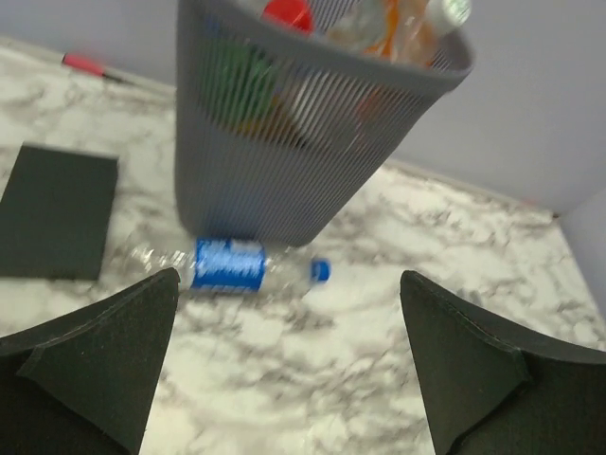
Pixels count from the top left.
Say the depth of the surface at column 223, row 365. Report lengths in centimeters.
approx. 39.3cm
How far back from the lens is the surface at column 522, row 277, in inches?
approx. 26.1in
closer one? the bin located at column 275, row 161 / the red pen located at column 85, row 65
the bin
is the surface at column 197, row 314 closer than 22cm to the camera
no
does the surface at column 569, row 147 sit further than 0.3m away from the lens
yes
